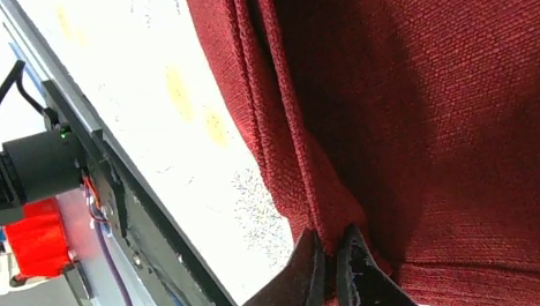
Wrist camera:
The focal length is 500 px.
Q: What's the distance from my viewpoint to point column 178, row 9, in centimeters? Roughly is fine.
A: 25 cm.
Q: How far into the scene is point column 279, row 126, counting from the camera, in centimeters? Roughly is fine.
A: 13 cm.
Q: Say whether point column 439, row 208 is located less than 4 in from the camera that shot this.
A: No.
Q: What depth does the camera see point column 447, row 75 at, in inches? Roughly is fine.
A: 5 in.
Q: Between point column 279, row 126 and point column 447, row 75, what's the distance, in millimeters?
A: 45 mm.
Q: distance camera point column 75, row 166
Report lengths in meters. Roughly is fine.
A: 0.51 m.
